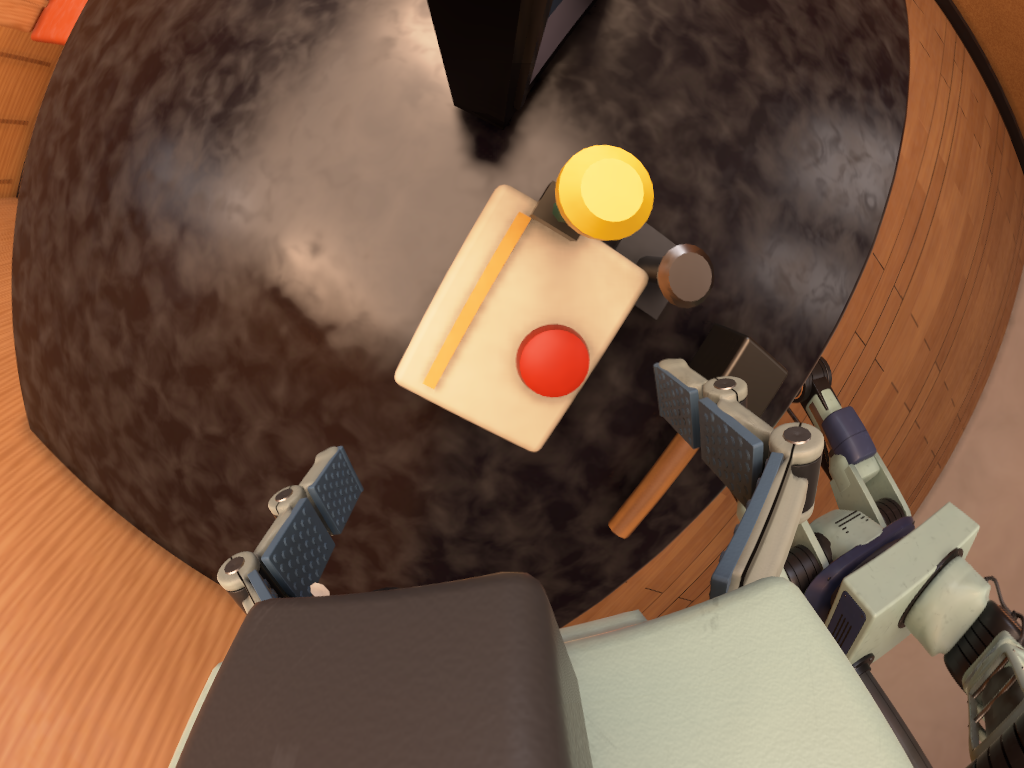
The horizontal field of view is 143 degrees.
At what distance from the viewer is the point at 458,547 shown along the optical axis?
45.1cm

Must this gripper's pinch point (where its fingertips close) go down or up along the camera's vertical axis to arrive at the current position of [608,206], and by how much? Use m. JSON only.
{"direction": "up", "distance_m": 0.095}

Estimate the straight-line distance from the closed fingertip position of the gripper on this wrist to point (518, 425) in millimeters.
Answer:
166

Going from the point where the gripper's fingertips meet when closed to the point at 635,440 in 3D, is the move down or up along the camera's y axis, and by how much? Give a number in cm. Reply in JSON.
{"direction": "down", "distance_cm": 3.9}

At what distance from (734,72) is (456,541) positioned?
0.602 meters

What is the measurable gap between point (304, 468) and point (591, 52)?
51.6 centimetres

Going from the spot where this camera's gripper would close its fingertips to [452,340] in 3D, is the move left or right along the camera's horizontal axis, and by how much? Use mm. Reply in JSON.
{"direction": "left", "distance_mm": 40}

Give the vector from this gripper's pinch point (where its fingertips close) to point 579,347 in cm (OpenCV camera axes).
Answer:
(5.6, -4.8, 13.3)

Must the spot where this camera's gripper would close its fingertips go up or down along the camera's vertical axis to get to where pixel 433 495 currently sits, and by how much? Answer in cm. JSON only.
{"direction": "down", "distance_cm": 10.0}

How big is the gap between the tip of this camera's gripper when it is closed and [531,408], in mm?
162

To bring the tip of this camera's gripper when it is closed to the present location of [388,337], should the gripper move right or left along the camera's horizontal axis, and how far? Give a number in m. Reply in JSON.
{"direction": "left", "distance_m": 0.109}

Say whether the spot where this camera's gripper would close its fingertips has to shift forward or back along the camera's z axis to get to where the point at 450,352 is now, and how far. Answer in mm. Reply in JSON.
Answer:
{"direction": "forward", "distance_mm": 138}

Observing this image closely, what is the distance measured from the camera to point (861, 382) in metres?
1.299

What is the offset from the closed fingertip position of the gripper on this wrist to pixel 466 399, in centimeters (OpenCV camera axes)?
(-3.1, -0.8, 15.5)

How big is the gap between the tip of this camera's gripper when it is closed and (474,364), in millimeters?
152

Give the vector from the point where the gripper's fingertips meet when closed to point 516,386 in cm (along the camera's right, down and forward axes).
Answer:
(0.9, -1.8, 15.4)

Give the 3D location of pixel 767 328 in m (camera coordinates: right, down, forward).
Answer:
(0.278, -0.060, 0.383)

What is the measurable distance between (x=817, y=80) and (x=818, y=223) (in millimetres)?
182

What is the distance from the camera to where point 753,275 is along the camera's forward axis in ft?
1.191

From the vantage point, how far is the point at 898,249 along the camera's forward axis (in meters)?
1.110
